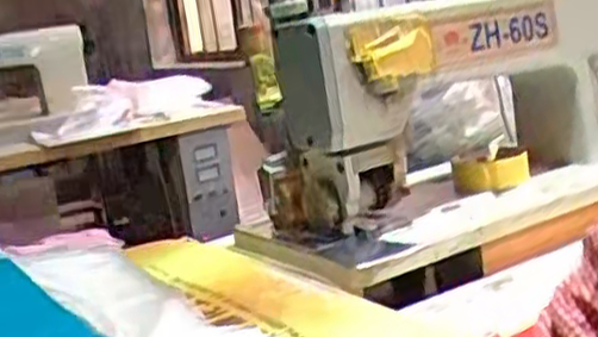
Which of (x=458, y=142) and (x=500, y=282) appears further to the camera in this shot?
(x=458, y=142)

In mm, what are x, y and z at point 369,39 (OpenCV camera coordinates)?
(63, -114, 749)

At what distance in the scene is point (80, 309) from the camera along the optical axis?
2.255 ft

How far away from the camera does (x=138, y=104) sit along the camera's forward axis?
8.711ft

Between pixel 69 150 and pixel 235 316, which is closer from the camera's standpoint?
pixel 235 316

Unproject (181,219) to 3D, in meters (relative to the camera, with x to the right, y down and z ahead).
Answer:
(-0.385, 0.168, 2.816)

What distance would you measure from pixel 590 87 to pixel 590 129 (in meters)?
0.04

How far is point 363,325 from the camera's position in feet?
2.13

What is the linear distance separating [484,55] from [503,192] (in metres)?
0.14

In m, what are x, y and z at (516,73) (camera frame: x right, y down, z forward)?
(0.222, -0.097, 0.863)

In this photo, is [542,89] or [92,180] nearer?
[542,89]

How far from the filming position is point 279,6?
2.687 feet

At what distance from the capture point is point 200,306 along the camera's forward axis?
2.378 ft

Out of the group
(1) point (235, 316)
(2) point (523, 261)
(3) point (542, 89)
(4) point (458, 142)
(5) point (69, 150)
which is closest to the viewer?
(1) point (235, 316)

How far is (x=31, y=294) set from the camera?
0.72 m

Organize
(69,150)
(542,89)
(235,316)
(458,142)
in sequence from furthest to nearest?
1. (69,150)
2. (458,142)
3. (542,89)
4. (235,316)

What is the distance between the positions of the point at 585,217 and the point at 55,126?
193.6 cm

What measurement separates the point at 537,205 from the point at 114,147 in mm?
1905

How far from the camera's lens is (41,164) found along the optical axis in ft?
8.27

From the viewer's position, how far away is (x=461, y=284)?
2.451 feet

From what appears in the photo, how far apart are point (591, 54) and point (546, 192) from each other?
17.2 centimetres

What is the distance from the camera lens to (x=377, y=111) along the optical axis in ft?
2.50

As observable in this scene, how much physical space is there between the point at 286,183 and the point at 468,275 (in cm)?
19.9
